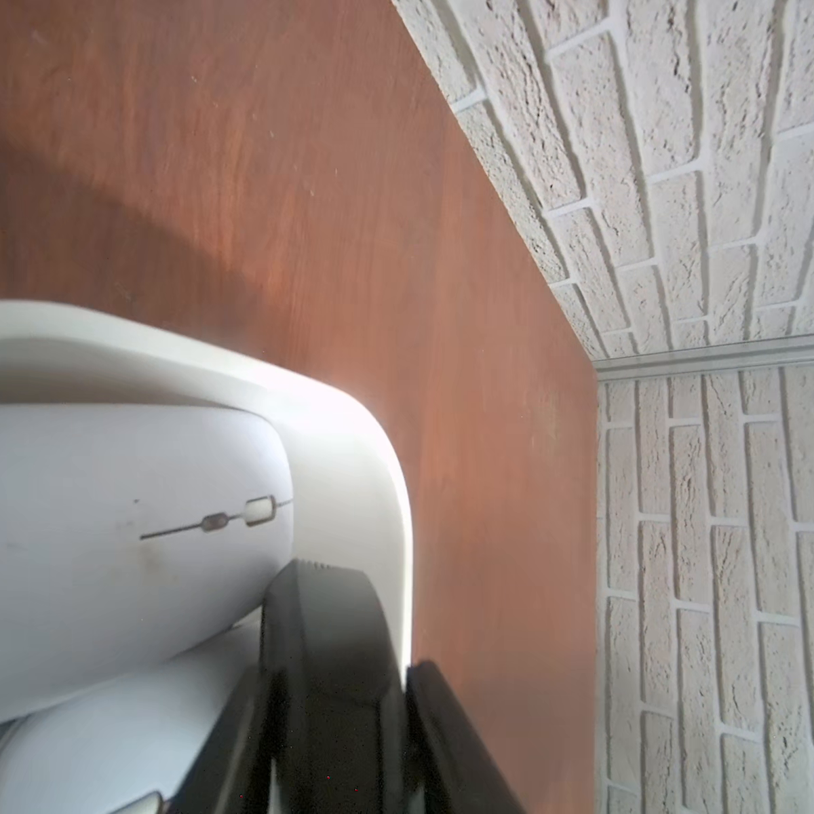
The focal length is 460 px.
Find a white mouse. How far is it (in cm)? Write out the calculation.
Position in the image: (8, 552)
Opposite edges: (15, 405), (43, 707)
Size in pixels = sqrt((43 - 15)^2 + (707 - 405)^2) = 303 px
Actual size ≈ 5.5 cm
Depth = focal length * actual size / size in pixels = 460 * 5.5 / 303 = 8.3 cm
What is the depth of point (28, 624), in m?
0.083
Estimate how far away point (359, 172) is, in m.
0.266
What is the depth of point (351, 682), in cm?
7.5
